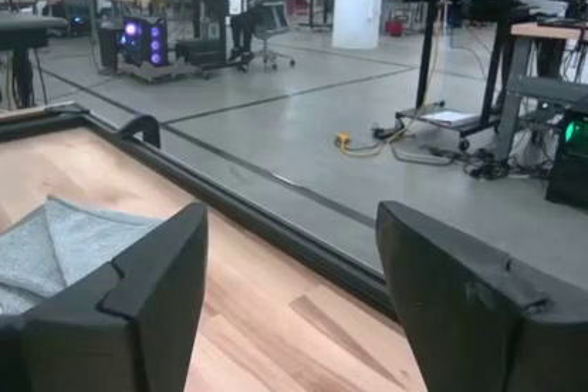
Sideways move to line up with the cloth at (66, 237), please. Roughly is fine. Spell it out.
Left by one hundred eighty millimetres
Vertical offset of the cloth at (66, 237) w.r.t. gripper axis, end-effector frame. Roughly is fine. Spell it out.
Down by one hundred eighty millimetres
In the direction the gripper is pointing, how far off is the cloth at (66, 237)? Roughly is fine. Spell it out.
Two hundred sixty-nine millimetres
